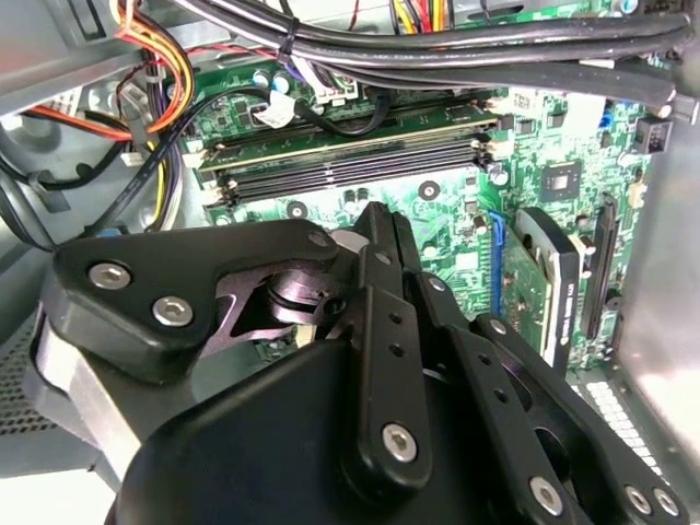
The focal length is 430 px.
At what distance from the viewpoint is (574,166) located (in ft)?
0.76

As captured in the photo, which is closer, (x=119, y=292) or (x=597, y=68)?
(x=119, y=292)

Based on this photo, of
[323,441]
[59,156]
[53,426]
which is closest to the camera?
[323,441]

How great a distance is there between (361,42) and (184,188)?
148 millimetres

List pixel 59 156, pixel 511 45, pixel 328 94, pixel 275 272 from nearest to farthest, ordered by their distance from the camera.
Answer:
pixel 275 272 → pixel 511 45 → pixel 328 94 → pixel 59 156

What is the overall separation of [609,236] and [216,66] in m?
0.23

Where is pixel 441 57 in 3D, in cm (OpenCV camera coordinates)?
(3.0, -6.7, 14.2)

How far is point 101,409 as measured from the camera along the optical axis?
6.9 centimetres

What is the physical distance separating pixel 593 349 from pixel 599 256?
0.09 m

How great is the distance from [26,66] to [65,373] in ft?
0.33

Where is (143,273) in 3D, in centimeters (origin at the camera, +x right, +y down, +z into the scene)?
(-3.7, 0.3, 7.7)

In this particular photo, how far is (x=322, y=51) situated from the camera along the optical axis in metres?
0.14

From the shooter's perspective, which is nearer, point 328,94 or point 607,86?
point 607,86

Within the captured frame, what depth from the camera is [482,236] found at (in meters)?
0.26

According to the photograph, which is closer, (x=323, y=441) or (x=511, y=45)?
(x=323, y=441)

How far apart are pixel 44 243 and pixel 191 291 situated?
9.68 inches

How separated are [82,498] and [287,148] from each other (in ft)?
0.51

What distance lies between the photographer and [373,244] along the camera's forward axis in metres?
0.13

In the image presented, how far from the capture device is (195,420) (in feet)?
0.20

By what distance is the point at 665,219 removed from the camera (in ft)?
0.78

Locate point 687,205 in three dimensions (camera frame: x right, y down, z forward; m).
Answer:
(0.174, -0.028, 0.219)

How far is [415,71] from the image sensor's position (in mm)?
148

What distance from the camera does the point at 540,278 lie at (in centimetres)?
19.3
